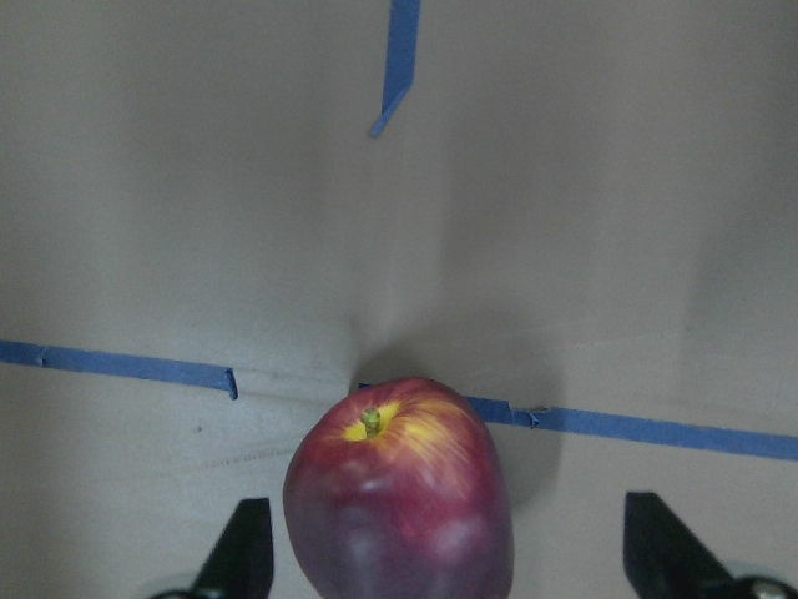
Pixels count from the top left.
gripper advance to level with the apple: 9mm
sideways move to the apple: 13mm to the left
